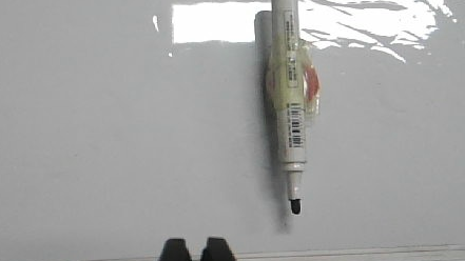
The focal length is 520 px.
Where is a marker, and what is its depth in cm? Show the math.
Location: (285, 78)
Opposite edges: (266, 88), (306, 90)
Span in pixels = √((306 − 266)² + (90 − 88)²) = 40 px
Real span ≈ 2.3 cm
Depth = focal length × real span ÷ span in pixels = 520 × 2.3 ÷ 40 = 29.9 cm
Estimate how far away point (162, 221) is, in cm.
28.3
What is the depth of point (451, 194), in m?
0.299
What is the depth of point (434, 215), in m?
0.295
